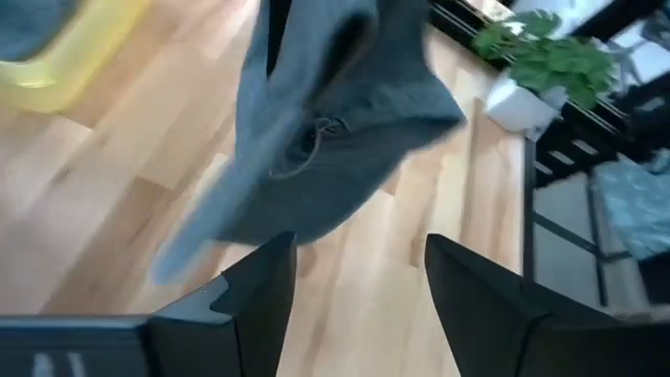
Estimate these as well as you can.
jaw alignment to the yellow tray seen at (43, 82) - 20 cm to the left; 5 cm up
forward reach from fingertips to the yellow tray - 13 cm
